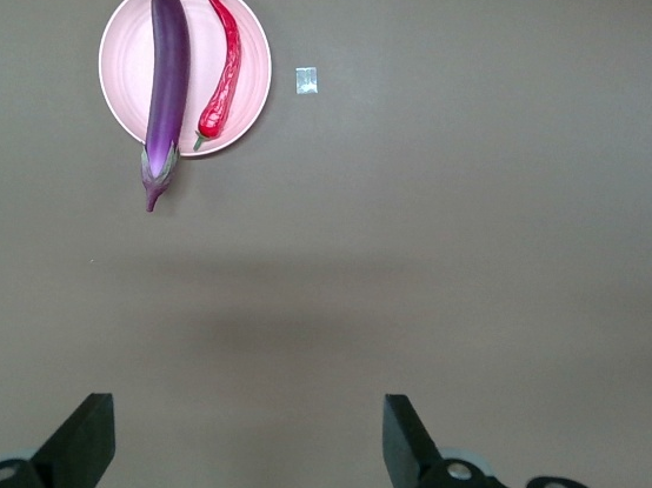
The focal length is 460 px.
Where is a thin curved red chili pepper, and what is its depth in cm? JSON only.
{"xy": [213, 115], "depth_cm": 53.3}
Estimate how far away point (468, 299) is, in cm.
57.6
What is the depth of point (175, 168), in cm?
56.1
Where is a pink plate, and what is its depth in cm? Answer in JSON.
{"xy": [125, 62], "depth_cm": 53.5}
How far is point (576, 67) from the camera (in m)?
0.533
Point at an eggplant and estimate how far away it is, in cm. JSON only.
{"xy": [170, 18], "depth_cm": 49.4}
